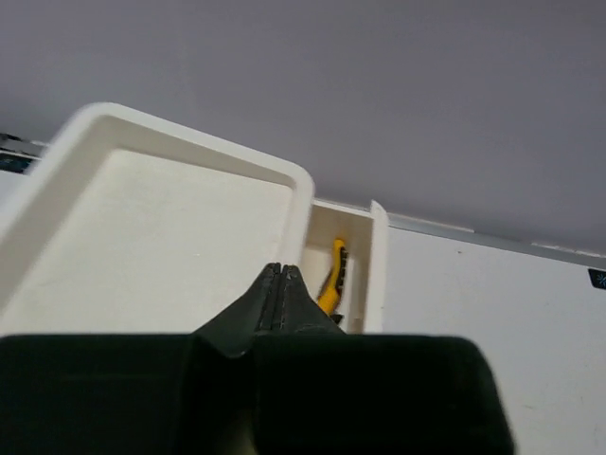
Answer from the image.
Tell me the distance from the viewpoint to the spot at (551, 68). Use millimeters. Number only. Answer: 377
How far back from the lens is the spot at (590, 184) in millimeters? Number only. Answer: 491
Which one is closer up, the spot at (119, 140) or the spot at (557, 187)? Answer: spot at (119, 140)
What's the range from the camera to the spot at (294, 207) in millimeters? Number only. Answer: 301
What's the distance between the spot at (318, 325) and the spot at (306, 81) in millimeters? Number only. Answer: 418
how far the spot at (119, 140) from the spot at (590, 184)
Use millimeters. Number only. Answer: 572
At what distance from the camera does the spot at (306, 81) appear in millimeters? Number only. Answer: 450
Give me the direct distance from the spot at (294, 207) to the spot at (551, 68). Use millimeters. Number only. Answer: 310
